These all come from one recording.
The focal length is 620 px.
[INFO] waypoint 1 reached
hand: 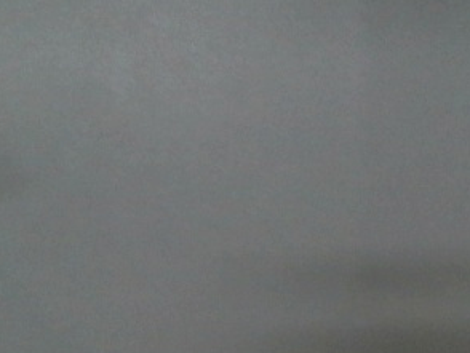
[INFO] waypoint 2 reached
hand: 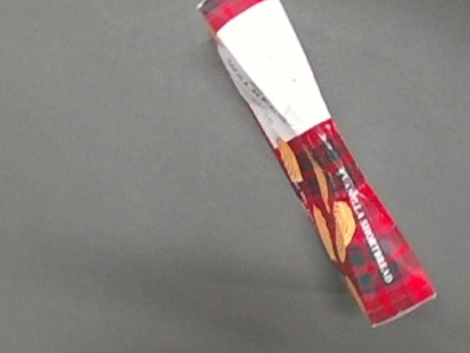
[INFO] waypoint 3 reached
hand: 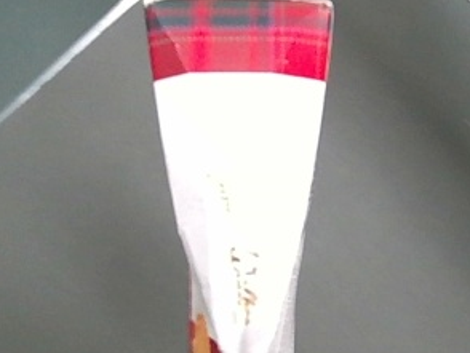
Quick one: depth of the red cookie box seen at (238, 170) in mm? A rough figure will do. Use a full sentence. The depth of the red cookie box seen at (238, 170) is 141 millimeters.
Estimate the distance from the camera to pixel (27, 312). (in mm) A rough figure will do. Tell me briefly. The distance between the lens and pixel (27, 312) is 608 millimeters.
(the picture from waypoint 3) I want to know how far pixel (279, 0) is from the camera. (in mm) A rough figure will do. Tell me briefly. Pixel (279, 0) appears at a camera distance of 146 millimeters.
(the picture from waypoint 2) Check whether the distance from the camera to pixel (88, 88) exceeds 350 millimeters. yes
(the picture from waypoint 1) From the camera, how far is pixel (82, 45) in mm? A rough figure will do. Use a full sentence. From where the picture was taken, pixel (82, 45) is about 561 millimeters away.
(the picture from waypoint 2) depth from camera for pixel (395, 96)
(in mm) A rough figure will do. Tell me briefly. The image puts pixel (395, 96) at a depth of 446 millimeters.
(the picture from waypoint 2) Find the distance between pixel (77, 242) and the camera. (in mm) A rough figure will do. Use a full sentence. The distance from the camera to pixel (77, 242) comes out to 467 millimeters.
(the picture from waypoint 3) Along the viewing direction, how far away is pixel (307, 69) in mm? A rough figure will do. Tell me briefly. The distance from the camera to pixel (307, 69) is 144 millimeters.
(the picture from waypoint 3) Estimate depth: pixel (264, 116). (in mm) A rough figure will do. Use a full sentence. Relative to the camera, pixel (264, 116) sits at a depth of 143 millimeters.
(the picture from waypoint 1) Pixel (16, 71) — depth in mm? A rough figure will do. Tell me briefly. Pixel (16, 71) lies at roughly 568 millimeters from the camera.
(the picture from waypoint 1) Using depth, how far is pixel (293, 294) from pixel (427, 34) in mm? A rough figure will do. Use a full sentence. A straight line from pixel (293, 294) to pixel (427, 34) would be 262 millimeters long.
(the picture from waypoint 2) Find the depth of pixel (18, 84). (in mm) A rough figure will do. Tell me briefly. From the lens, pixel (18, 84) is about 465 millimeters away.
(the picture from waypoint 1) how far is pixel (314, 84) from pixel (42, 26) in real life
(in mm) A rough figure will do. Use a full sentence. A string stretched from pixel (42, 26) to pixel (314, 84) would measure 241 millimeters.
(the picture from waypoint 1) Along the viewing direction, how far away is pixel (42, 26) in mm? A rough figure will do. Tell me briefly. Pixel (42, 26) lies at roughly 562 millimeters from the camera.
